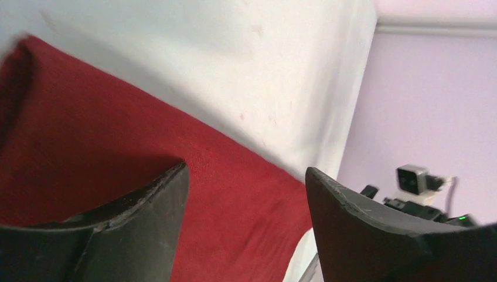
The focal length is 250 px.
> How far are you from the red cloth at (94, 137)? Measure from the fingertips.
8.0 centimetres
